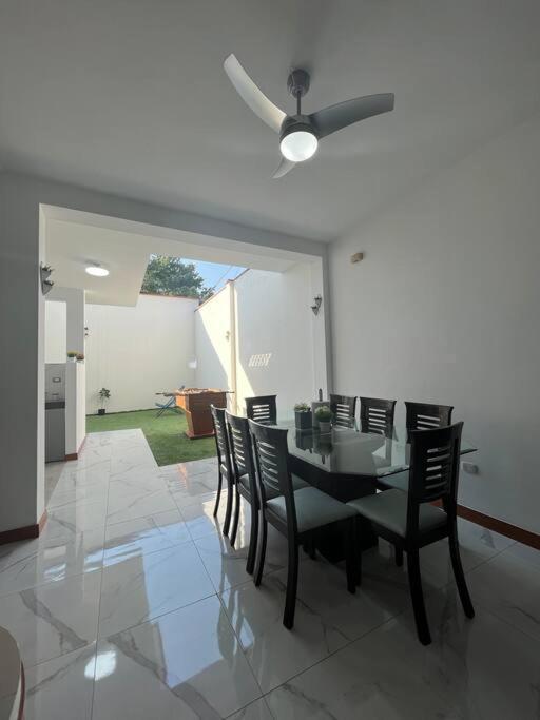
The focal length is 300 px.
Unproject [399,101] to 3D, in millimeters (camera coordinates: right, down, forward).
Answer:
(812, -1625, 1909)

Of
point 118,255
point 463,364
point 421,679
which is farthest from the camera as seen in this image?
point 118,255

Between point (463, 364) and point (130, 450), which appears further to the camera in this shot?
point (130, 450)

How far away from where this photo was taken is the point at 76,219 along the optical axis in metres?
2.86

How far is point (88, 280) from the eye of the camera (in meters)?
4.99

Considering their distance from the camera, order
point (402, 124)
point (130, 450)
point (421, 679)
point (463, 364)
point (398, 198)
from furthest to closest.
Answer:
1. point (130, 450)
2. point (398, 198)
3. point (463, 364)
4. point (402, 124)
5. point (421, 679)

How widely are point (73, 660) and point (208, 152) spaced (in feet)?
10.2

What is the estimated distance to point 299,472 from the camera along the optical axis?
246 cm

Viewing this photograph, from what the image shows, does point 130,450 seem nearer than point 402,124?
No

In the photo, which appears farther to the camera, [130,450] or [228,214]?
[130,450]

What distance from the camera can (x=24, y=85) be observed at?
5.67 feet

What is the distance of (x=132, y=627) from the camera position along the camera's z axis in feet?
5.07

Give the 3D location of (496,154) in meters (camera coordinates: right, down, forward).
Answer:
(1.71, -1.55, 2.29)

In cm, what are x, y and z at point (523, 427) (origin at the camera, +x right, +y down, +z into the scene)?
(182, 48, 217)

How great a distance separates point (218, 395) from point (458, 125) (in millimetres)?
4903

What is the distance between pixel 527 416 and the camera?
2.15 metres

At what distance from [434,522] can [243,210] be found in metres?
3.13

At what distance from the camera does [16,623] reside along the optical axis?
1.59 metres

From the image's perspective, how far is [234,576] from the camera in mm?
1913

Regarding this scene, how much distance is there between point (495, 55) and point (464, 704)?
9.91ft

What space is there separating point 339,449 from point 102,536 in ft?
6.60

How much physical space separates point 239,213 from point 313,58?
174 centimetres

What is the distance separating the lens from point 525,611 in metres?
1.58
